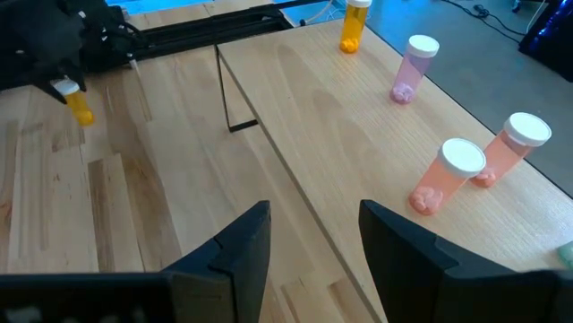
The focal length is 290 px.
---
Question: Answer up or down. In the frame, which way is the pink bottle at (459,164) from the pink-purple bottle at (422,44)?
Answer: down

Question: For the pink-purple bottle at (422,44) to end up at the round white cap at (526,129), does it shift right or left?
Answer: right

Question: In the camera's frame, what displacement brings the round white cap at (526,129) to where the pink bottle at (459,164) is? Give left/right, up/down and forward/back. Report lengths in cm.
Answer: 5.9 left, 2.4 down, 2.2 back

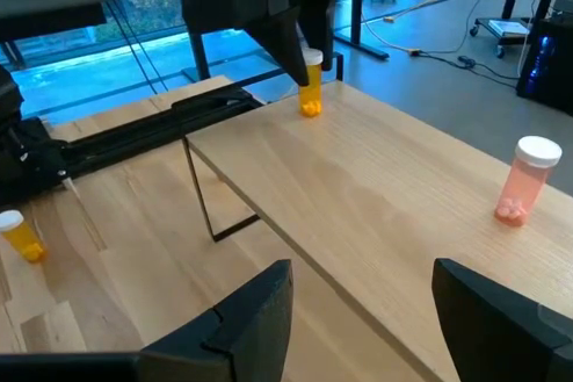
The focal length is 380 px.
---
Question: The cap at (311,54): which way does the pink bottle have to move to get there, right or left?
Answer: left

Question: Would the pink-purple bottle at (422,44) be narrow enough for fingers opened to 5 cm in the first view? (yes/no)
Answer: Yes.

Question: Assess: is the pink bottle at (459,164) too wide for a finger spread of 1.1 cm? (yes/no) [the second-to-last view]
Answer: Yes.

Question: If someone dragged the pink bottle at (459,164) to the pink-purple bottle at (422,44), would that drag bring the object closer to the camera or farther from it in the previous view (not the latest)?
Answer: farther

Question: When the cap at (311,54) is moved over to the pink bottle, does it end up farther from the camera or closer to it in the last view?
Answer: closer

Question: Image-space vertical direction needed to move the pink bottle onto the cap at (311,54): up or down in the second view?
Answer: up

